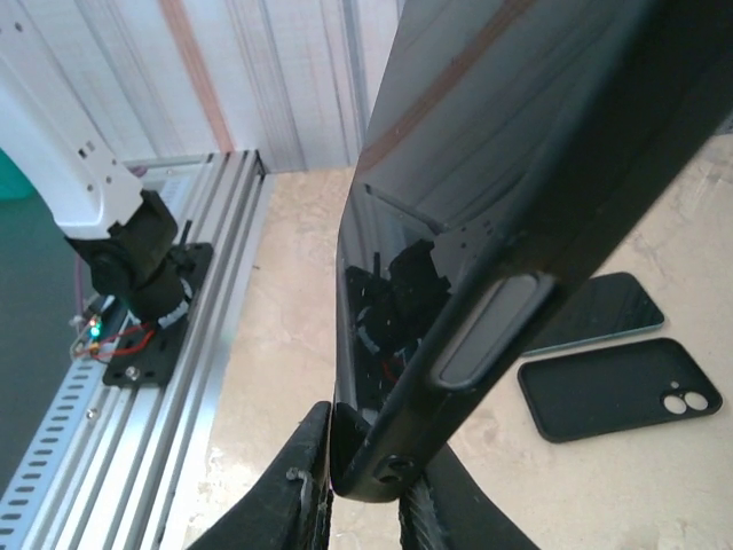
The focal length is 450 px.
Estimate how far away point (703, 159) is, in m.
0.58
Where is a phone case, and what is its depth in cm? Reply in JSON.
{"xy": [637, 384], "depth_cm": 38.8}
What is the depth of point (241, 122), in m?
0.69
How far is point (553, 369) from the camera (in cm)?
40.7
